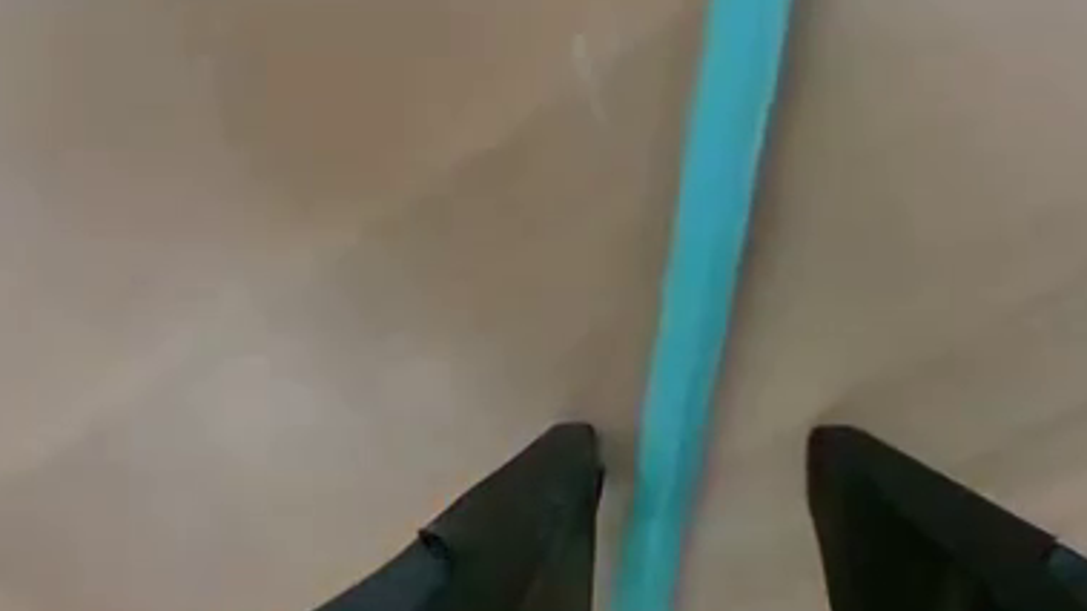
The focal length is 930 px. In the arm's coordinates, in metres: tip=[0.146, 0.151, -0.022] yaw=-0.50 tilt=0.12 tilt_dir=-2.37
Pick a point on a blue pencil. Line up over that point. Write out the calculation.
Blue pencil: pixel (706, 271)
Spot straight below the gripper: (724, 461)
Error right in the image ≈ -0.002 m
Error up in the image ≈ 0.025 m
Image right, in the arm's axes = (cos(yaw), sin(yaw)) = (cos(-0.50), sin(-0.50)) = (0.878, -0.479)
Image up, in the arm's axes = (-sin(yaw), cos(yaw)) = (0.479, 0.878)
Move = error right × image right + error up × image up = -0.002 × (0.878, -0.479) + 0.025 × (0.479, 0.878) = (0.010, 0.023) m
Goal = tip + move = (0.146, 0.151) + (0.010, 0.023) = (0.156, 0.174) m
Distance to move = √(0.010² + 0.023²) = 0.025 m
Lined up to begin with (within 0.02 m)? 0.025 ≥ 0.02, so no
